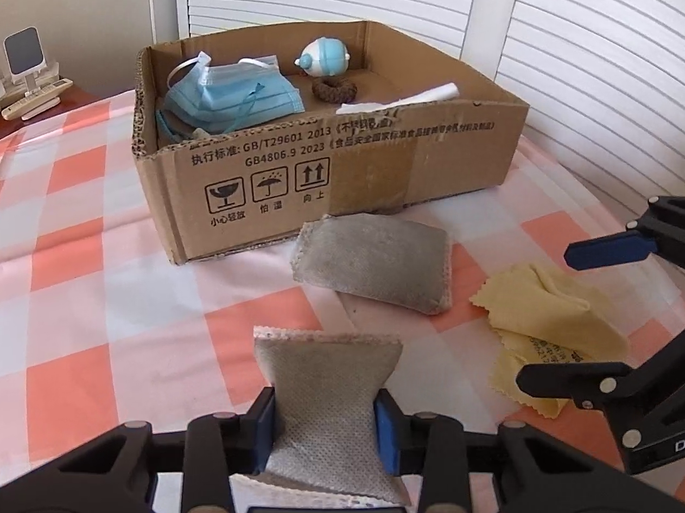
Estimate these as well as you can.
**Question:** How much distance separates the camera from the yellow cloth? Tell me briefly.
**Answer:** It's 19.4 centimeters away.

**Question:** Next: overall length of the grey pouch seen at (x=395, y=261). Tell me briefly.
**Answer:** 9.1 centimeters or so.

**Question:** How far is the brown hair scrunchie seen at (x=329, y=90) located from the yellow cloth seen at (x=546, y=317)? Tell me briefly.
**Answer:** My estimate is 27.1 centimeters.

**Question:** Which is the far one, the grey pouch seen at (x=395, y=261) or the brown hair scrunchie? Tell me briefly.
**Answer:** Farther: the brown hair scrunchie

